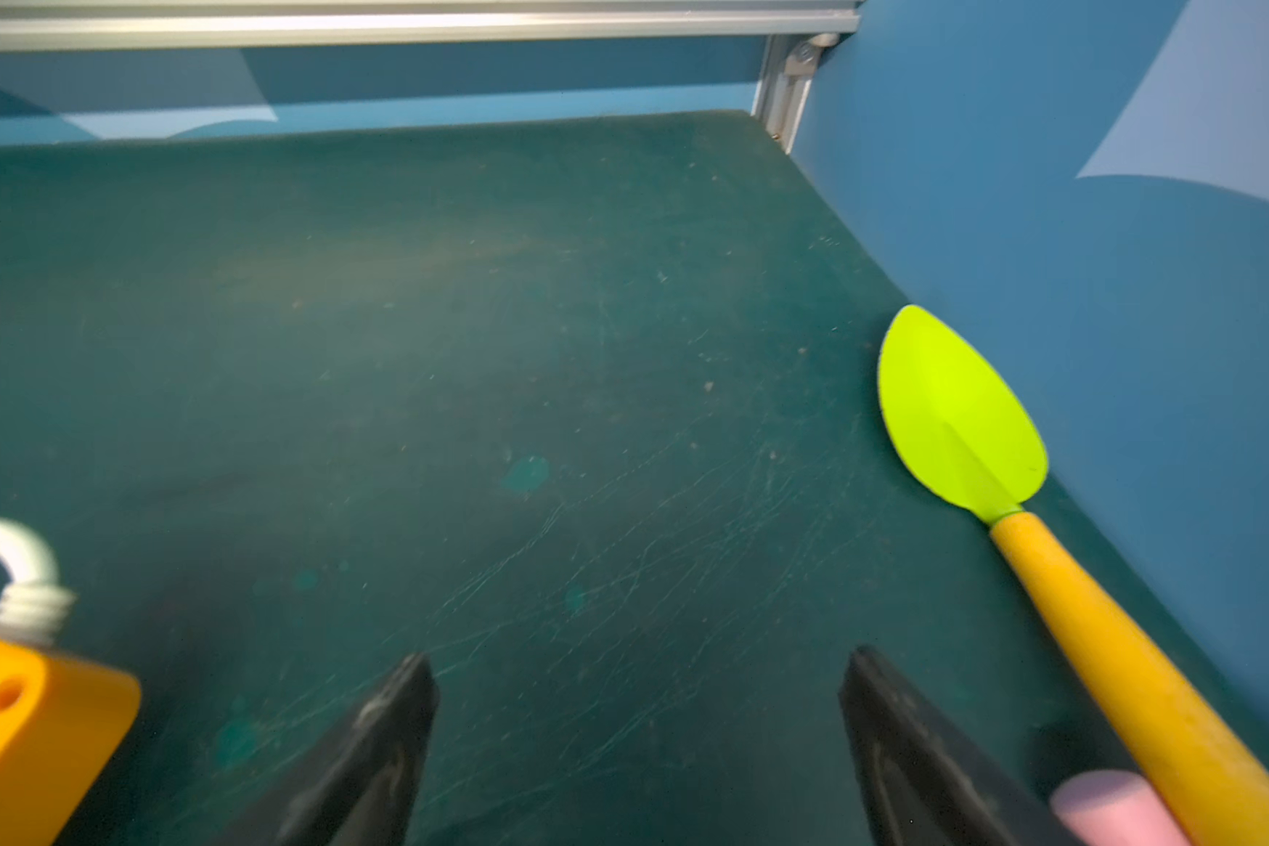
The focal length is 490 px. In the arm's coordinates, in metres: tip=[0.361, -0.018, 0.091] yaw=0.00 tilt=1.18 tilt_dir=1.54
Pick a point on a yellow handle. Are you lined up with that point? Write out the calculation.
Yellow handle: at (1130, 666)
Where the gripper would land if it went straight down: (613, 759)
Offset right in the picture ≈ 0.166 m
Offset up in the picture ≈ 0.022 m
Picture right, in the arm's axes = (cos(yaw), sin(yaw)) = (cos(0.00), sin(0.00)) = (1.000, 0.000)
Picture up, in the arm's axes = (-sin(yaw), cos(yaw)) = (0.000, 1.000)
Move = offset right * picture right + offset up * picture up = 0.166 * (1.000, 0.000) + 0.022 * (0.000, 1.000) = (0.166, 0.022) m
New position = tip + move = (0.361, -0.018) + (0.166, 0.022) = (0.527, 0.004) m
Length of the move = sqrt(0.166^2 + 0.022^2) = 0.167 m
Lined up (within 0.02 m)? 0.167 >= 0.02, so no
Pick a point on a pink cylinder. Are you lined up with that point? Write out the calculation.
Pink cylinder: at (1114, 824)
Where the gripper would land if it went straight down: (613, 759)
Offset right in the picture ≈ 0.141 m
Offset up in the picture ≈ -0.015 m
Picture right, in the arm's axes = (cos(yaw), sin(yaw)) = (cos(0.00), sin(0.00)) = (1.000, 0.000)
Picture up, in the arm's axes = (-sin(yaw), cos(yaw)) = (0.000, 1.000)
Move = offset right * picture right + offset up * picture up = 0.141 * (1.000, 0.000) + (-0.015) * (0.000, 1.000) = (0.141, -0.015) m
New position = tip + move = (0.361, -0.018) + (0.141, -0.015) = (0.502, -0.033) m
Length of the move = sqrt(0.141^2 + (-0.015)^2) = 0.142 m
Lined up (within 0.02 m)? 0.142 >= 0.02, so no
